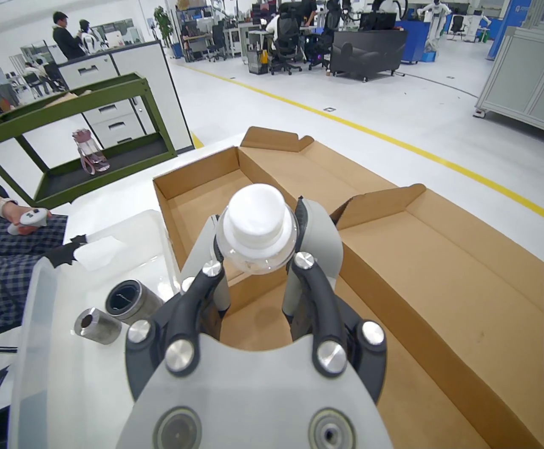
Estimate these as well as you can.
[request] From this vantage point, how far off is point column 459, row 201?
[reply] 3.7 ft
[request] Compute the depth of point column 445, row 157 in camera coordinates.
[reply] 4.8 ft
[request] What is the true 3D distance from point column 442, row 178 to point column 42, row 154?
[reply] 13.1 ft
[request] What is the distance between the camera and point column 472, row 330?
[reply] 0.6 ft
[request] Camera-wise, point column 42, row 154 or point column 442, row 178, which is closer?
[reply] point column 442, row 178
[request] Could you check which is nearer to the camera, point column 105, row 267 or point column 282, row 90?
[reply] point column 105, row 267
